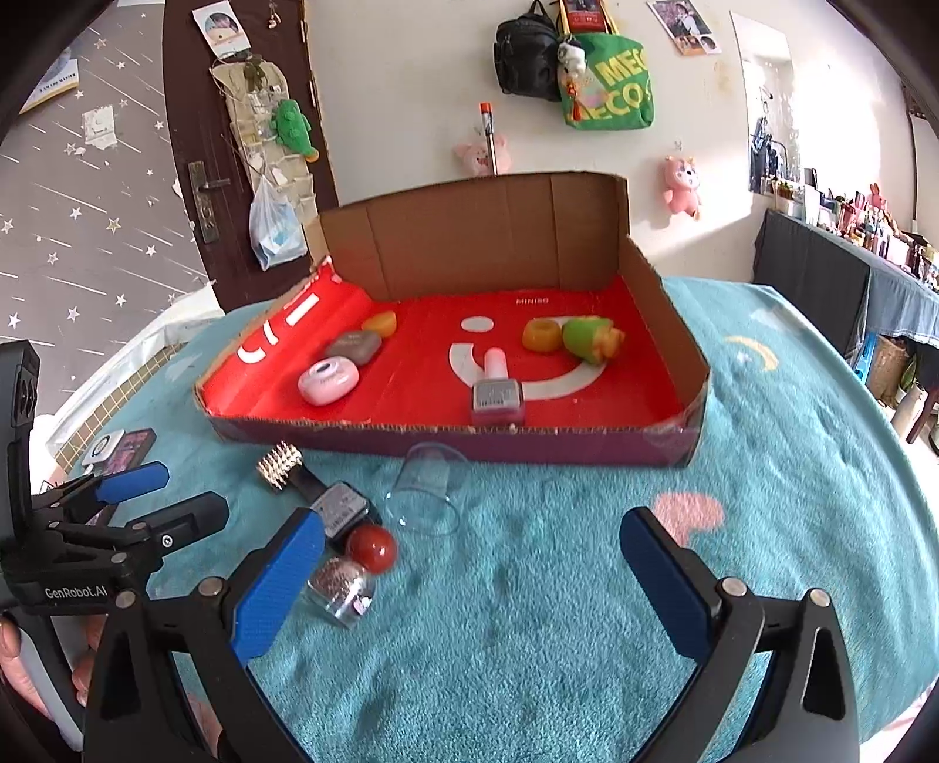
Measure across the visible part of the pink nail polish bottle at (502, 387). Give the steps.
Real size ≈ 3.2 cm
Opposite edges: (473, 387), (521, 387)
Size in pixels = 521 - 473 = 48 px
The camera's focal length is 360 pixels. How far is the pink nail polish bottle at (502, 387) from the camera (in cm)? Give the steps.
Distance from the camera = focal length × real size / size in pixels = 360 × 3.2 / 48 = 24.0 cm
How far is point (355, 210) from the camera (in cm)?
36.9
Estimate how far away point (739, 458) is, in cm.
18.4
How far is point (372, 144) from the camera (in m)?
1.149
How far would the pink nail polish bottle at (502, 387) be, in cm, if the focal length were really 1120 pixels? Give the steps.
Distance from the camera = focal length × real size / size in pixels = 1120 × 3.2 / 48 = 74.7 cm
